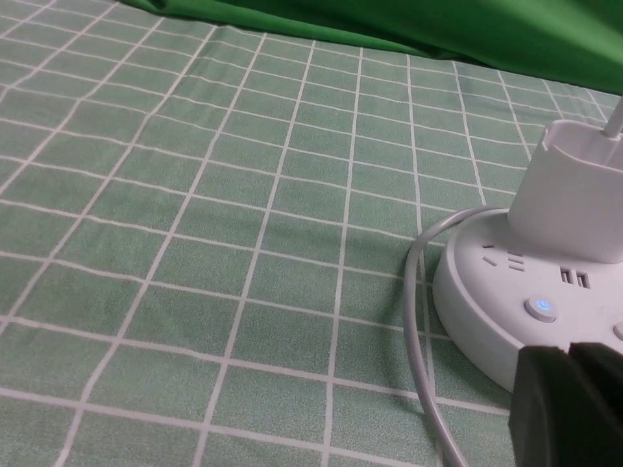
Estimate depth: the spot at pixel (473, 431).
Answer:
0.262 meters
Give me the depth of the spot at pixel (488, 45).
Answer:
0.653 meters
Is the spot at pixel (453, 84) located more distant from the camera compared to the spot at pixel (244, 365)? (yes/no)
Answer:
yes
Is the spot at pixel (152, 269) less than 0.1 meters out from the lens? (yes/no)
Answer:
no
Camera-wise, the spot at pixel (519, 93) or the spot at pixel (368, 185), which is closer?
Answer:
the spot at pixel (368, 185)
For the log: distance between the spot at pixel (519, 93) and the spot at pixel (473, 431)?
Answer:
0.439 meters
